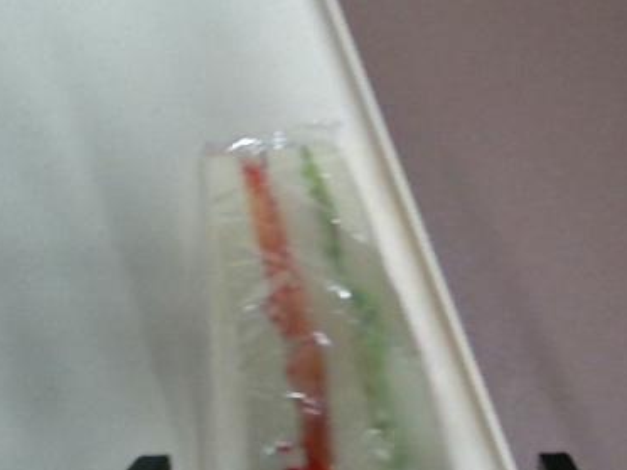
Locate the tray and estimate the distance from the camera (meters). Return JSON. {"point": [42, 174], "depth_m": 0.23}
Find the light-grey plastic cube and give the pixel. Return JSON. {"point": null}
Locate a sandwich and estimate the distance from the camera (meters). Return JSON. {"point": [324, 398], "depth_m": 0.19}
